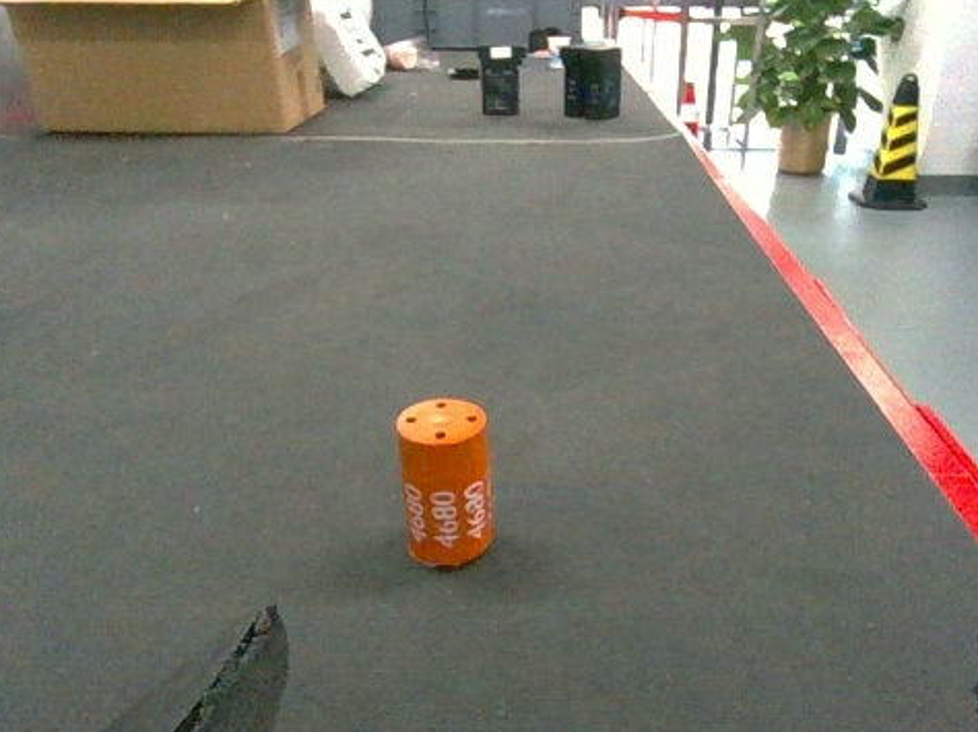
**Length of the orange cap (longest side)? (Unit: centimeters) Reply in plain English.**
Estimated 8.6 cm.

**Judging by the image, how wide do you think the orange cap is? (Unit: centimeters) Reply in plain English.**
It measures about 4.3 cm.

**What depth does the camera see the orange cap at? (Unit: centimeters) Reply in plain English.**
It's about 39.8 cm away.

